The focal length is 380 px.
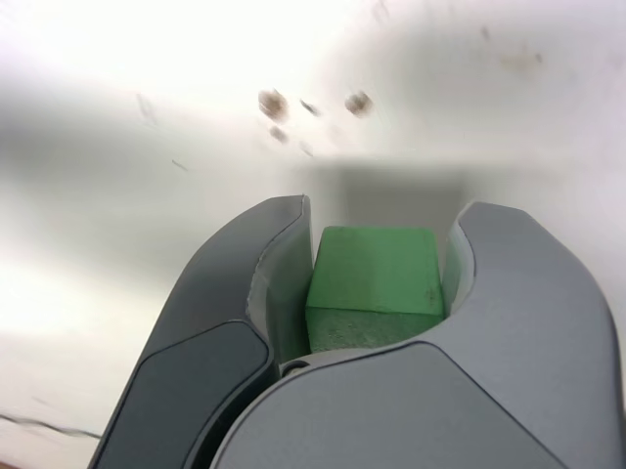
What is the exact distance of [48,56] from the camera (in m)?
0.176

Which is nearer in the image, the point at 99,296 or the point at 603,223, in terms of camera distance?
the point at 603,223

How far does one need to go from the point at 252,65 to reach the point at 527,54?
0.113m

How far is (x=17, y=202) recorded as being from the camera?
239mm

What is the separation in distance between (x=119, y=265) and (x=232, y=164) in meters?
0.125

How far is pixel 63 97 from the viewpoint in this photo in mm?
189

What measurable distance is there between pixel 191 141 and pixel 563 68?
0.170 meters

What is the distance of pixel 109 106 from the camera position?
7.42 inches

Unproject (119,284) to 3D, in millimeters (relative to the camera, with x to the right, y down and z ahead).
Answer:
(-139, 37, 278)

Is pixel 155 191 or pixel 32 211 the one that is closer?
pixel 155 191

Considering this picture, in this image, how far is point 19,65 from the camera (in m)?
0.181

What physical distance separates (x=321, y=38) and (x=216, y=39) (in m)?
0.045

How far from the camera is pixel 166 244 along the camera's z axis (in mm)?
245

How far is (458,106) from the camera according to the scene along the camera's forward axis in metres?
0.167

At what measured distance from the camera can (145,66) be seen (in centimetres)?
17.4

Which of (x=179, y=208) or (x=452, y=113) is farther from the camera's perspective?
(x=179, y=208)

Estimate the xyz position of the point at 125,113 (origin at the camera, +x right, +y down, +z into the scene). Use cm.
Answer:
(-9.2, -6.1, 19.0)

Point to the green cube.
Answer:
(375,283)
